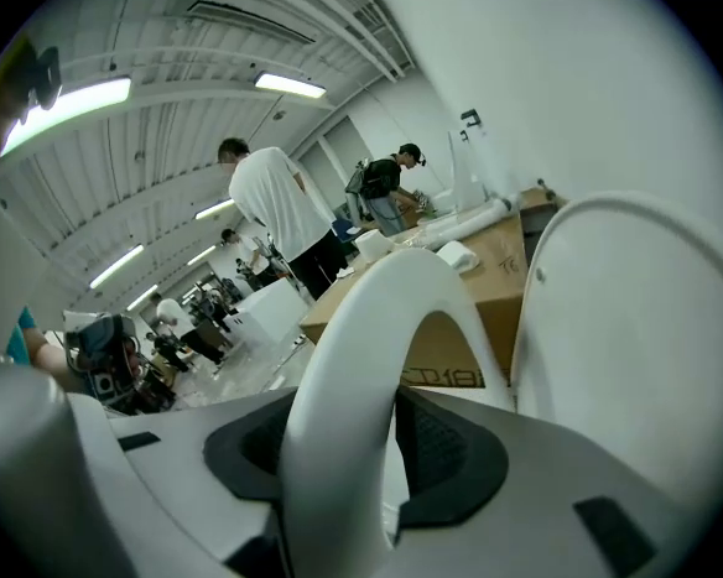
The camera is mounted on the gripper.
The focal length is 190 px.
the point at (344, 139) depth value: 3.35 meters
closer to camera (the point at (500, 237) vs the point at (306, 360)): the point at (500, 237)
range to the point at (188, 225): 3.34 meters
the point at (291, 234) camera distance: 1.01 meters
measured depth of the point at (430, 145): 2.77 meters
